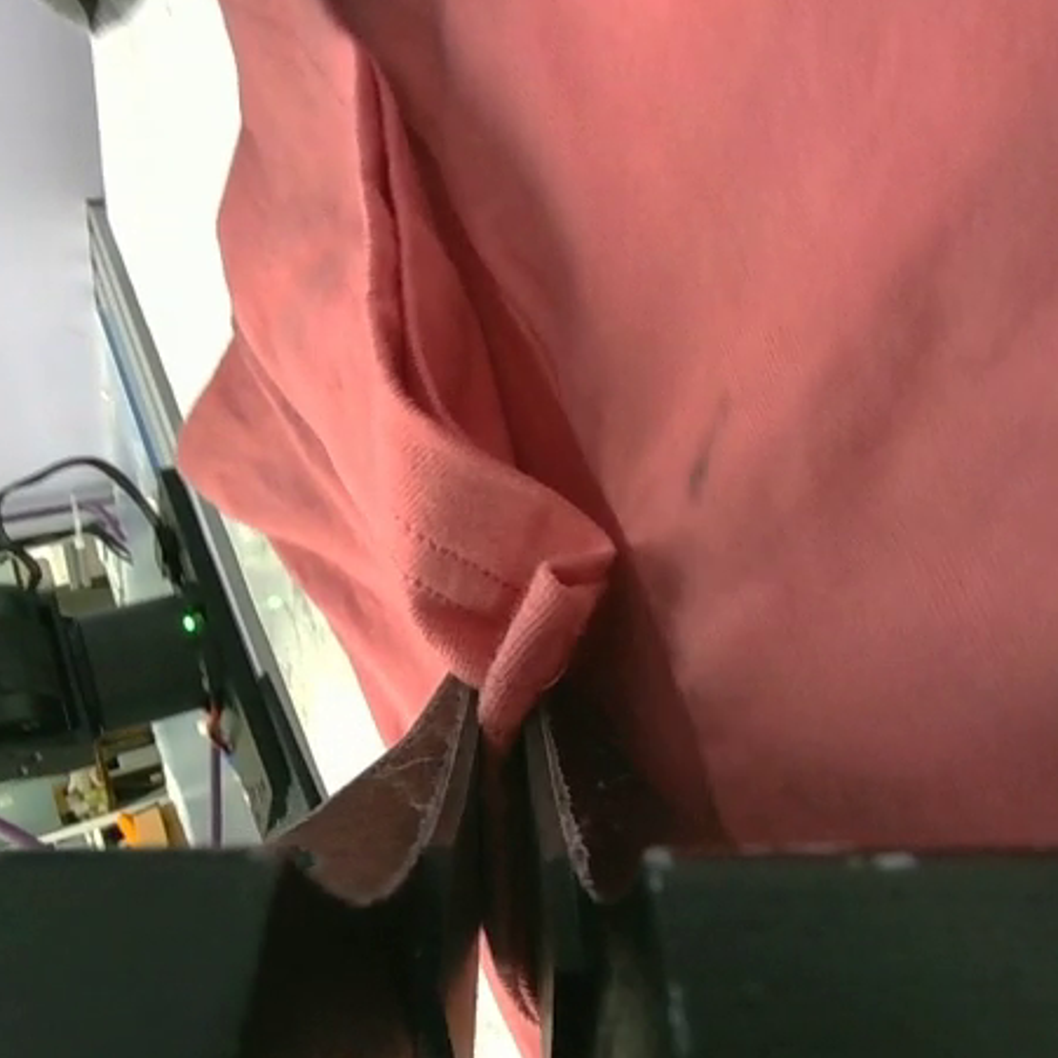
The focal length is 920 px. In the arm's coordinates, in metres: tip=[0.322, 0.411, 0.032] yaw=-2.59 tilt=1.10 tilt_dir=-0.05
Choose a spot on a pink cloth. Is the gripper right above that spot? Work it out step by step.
Pink cloth: at (841, 315)
Going straight down, the gripper lands at: (569, 663)
Error right in the image ≈ 0.049 m
Error up in the image ≈ 0.061 m
Image right, in the arm's axes = (cos(yaw), sin(yaw)) = (cos(-2.59), sin(-2.59)) = (-0.852, -0.524)
Image up, in the arm's axes = (-sin(yaw), cos(yaw)) = (0.524, -0.852)
Move = error right × image right + error up × image up = 0.049 × (-0.852, -0.524) + 0.061 × (0.524, -0.852) = (-0.010, -0.078) m
Goal = tip + move = (0.322, 0.411) + (-0.010, -0.078) = (0.312, 0.333) m
Length of the move = √((-0.010)² + (-0.078)²) = 0.079 m
Lined up (within 0.02 m)? 0.079 ≥ 0.02, so no
